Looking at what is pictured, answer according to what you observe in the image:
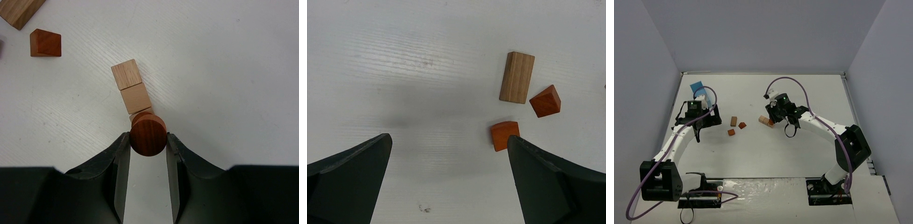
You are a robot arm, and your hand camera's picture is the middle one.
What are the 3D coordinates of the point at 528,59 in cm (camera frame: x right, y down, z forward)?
(8.6, -6.3, 23.6)

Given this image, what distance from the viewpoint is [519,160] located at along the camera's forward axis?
122 millimetres

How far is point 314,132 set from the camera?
0.692 feet

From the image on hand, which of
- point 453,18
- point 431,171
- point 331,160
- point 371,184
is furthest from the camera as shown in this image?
point 431,171

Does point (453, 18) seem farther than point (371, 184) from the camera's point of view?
Yes

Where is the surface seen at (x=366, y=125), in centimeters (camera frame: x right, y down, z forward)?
(-10.2, 1.5, 22.1)

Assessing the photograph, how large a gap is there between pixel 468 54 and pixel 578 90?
16.5 cm

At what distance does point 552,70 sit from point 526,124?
3.14 inches

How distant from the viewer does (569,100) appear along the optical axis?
0.897 ft

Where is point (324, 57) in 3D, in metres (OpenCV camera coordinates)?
(-0.136, -0.056, 0.202)

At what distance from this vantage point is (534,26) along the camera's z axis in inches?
9.68

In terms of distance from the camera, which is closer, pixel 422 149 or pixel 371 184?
pixel 371 184

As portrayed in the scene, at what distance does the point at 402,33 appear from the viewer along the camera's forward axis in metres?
0.215

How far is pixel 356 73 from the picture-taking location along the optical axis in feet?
0.692

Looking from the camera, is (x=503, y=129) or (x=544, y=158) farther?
(x=503, y=129)

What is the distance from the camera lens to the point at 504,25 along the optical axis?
0.238m

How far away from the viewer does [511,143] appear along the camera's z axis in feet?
0.461

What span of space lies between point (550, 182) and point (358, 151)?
0.311 ft

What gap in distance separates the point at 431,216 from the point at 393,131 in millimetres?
124

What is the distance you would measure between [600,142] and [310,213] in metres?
0.355

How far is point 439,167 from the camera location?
0.247m

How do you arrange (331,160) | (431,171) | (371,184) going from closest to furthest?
(331,160), (371,184), (431,171)

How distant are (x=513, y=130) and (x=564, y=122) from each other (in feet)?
0.296
